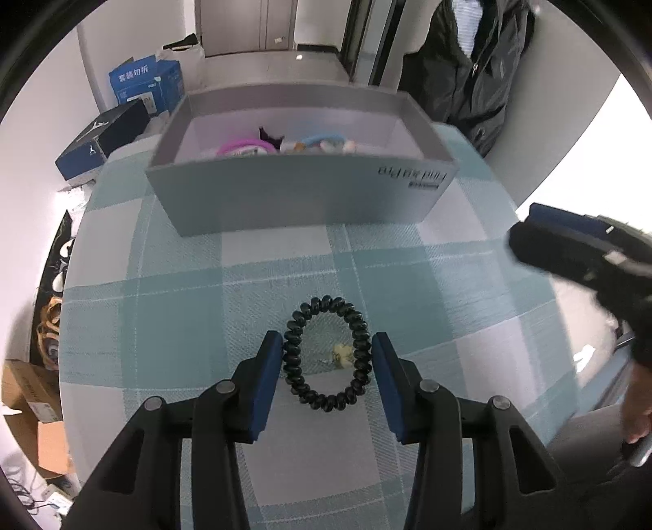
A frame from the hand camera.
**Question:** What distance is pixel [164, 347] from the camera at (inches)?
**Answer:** 4.8 inches

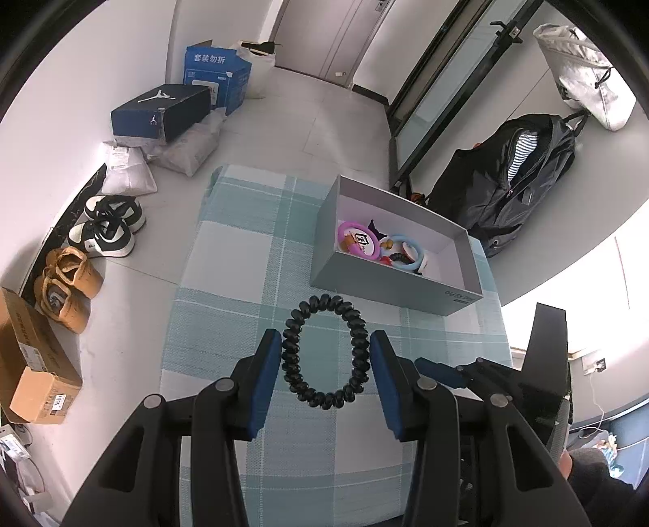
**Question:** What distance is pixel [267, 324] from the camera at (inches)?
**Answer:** 8.1 inches

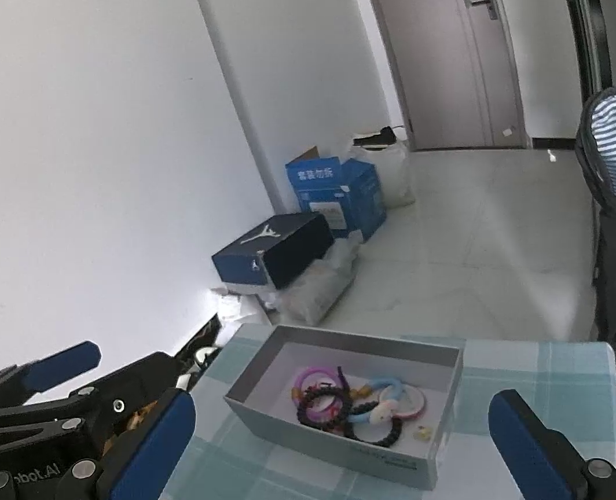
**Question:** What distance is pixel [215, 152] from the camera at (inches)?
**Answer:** 47.7 inches

